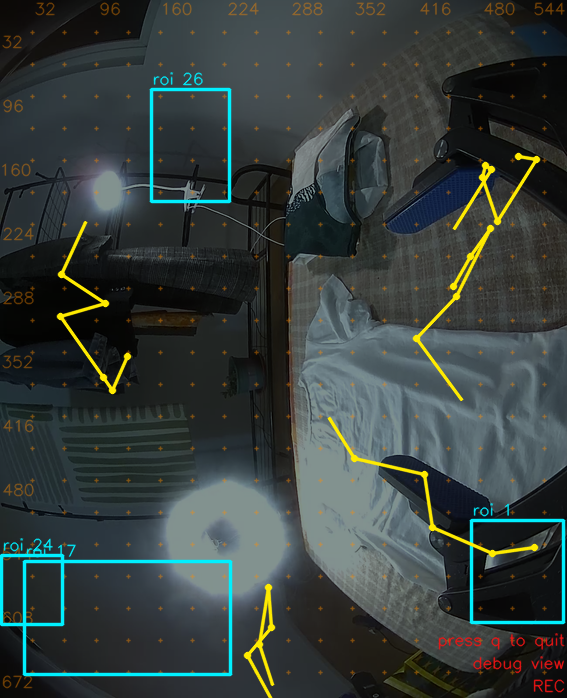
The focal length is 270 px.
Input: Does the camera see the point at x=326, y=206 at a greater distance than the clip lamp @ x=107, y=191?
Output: no
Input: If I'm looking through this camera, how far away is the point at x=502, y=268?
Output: 203 mm
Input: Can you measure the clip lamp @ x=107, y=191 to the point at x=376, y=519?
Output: 1082 mm
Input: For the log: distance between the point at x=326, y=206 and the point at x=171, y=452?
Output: 967 mm
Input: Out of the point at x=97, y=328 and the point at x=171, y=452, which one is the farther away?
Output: the point at x=171, y=452
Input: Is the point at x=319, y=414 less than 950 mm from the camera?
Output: yes
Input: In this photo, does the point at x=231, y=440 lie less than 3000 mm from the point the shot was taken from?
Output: yes
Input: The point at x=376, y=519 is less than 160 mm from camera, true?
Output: no
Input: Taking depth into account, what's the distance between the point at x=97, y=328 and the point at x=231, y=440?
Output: 1159 mm
